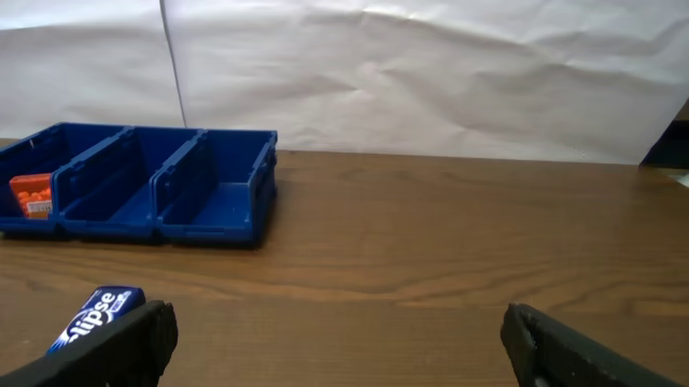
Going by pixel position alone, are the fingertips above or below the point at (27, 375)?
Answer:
In the picture, the fingertips are above the point at (27, 375).
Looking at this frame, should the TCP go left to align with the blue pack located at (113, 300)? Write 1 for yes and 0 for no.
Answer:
1
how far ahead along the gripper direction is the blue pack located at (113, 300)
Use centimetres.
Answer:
Along the tool axis, the blue pack located at (113, 300) sits beyond the tool tip by 13.0 centimetres.
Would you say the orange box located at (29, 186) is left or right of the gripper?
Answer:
To bring the tool in line with the orange box located at (29, 186), nudge it left.
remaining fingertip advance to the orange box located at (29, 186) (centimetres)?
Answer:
Counting only the direction the gripper points, the orange box located at (29, 186) is ahead of the jaw tips by 25.2 centimetres.
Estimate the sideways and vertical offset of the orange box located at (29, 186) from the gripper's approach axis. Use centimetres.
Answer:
The sideways and vertical offset from the gripper's axis to the orange box located at (29, 186) is 33.7 centimetres left and 9.2 centimetres down.
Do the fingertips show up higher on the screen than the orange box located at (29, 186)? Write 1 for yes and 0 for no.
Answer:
0.
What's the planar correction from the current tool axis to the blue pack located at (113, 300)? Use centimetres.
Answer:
To center the blue pack located at (113, 300) on the tool axis, the gripper moves 18.6 centimetres left and 13.2 centimetres down.
